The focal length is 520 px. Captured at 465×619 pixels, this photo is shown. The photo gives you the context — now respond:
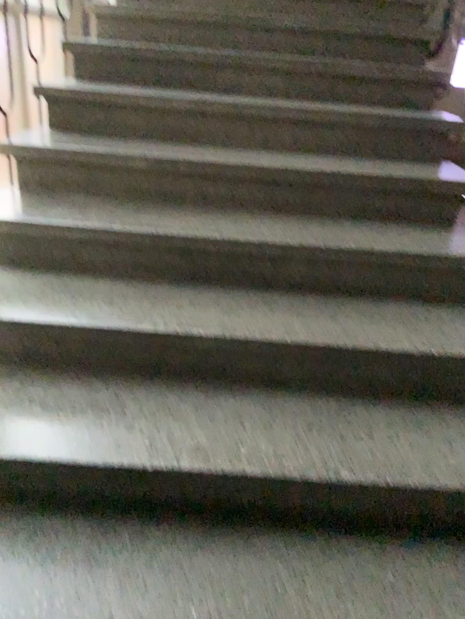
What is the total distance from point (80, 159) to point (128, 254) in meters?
0.42

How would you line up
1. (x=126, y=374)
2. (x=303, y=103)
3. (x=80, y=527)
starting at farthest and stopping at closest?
(x=303, y=103) → (x=126, y=374) → (x=80, y=527)

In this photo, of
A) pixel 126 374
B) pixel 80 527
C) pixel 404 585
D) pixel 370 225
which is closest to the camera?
pixel 404 585

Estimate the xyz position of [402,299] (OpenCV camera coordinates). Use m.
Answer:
(0.52, -0.01, 1.58)

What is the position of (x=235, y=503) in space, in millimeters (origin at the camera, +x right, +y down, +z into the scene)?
(7, 452, 1167)

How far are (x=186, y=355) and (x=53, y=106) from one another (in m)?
1.24

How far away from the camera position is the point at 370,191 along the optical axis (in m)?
1.77

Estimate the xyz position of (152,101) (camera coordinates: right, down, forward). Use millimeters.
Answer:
(-302, -769, 1975)

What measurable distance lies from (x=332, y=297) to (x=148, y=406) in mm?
642

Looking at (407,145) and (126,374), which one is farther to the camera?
(407,145)

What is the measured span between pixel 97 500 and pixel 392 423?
725 millimetres

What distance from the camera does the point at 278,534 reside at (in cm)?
115

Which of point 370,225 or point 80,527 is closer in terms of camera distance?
point 80,527

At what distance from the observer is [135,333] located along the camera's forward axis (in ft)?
4.40

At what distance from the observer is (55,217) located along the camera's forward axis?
1.58 metres

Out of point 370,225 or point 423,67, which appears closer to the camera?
point 370,225

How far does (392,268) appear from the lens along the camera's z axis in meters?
1.56

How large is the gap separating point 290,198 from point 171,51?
3.08 feet

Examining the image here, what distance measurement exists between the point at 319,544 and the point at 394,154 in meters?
1.44

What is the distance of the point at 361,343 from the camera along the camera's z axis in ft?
4.36

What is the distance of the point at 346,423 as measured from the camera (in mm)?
1271

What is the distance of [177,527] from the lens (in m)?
1.14

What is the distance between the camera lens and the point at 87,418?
1.20 metres
